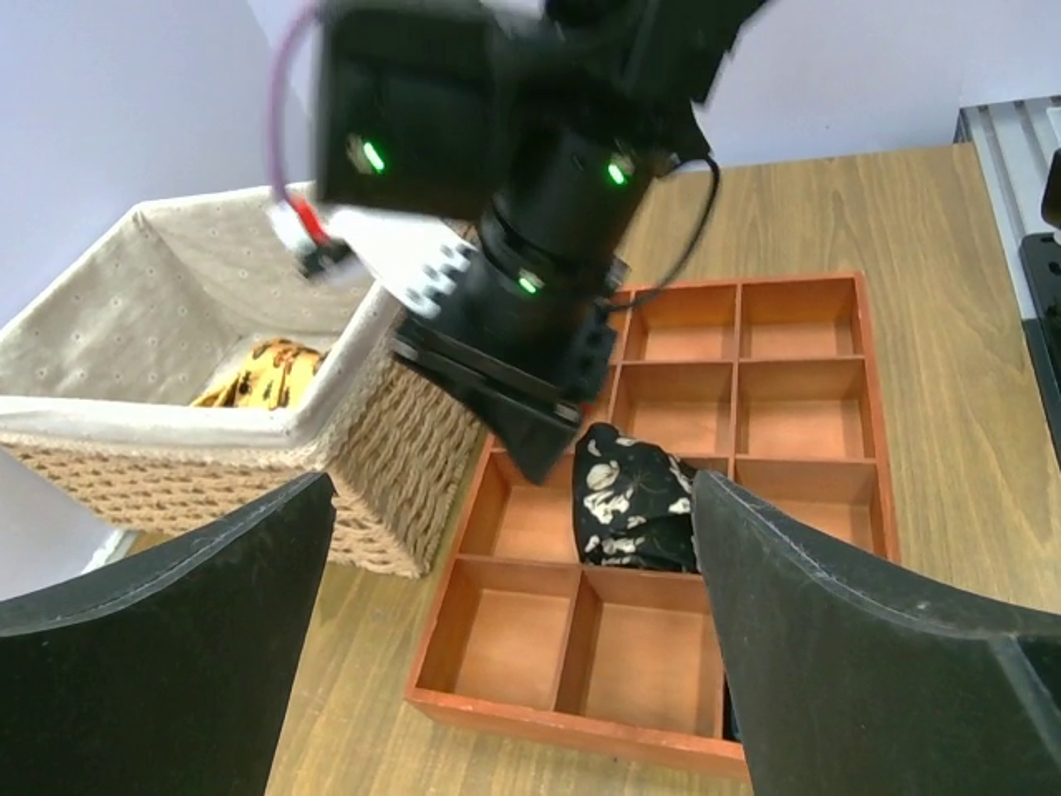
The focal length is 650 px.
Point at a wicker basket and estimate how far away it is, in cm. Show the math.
Position in the image: (108, 357)
Edge pixels: (147, 530), (350, 289)
Size in the image = √((350 - 147)² + (530 - 289)²) = 315 px
True size ≈ 27.8 cm
Distance from the camera = focal length × true size / size in the image = 650 × 27.8 / 315 = 57.4 cm
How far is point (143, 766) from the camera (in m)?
0.08
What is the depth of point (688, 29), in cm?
18.9
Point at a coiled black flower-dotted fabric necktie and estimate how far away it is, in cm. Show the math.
Position in the image: (632, 490)
Edge pixels: (635, 440), (635, 567)
Size in the image = 567 - 440 = 127 px
True size ≈ 7.4 cm
Distance from the camera = focal length × true size / size in the image = 650 × 7.4 / 127 = 37.9 cm
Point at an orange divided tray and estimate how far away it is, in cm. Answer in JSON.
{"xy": [750, 377], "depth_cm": 47.5}
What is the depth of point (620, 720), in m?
0.37
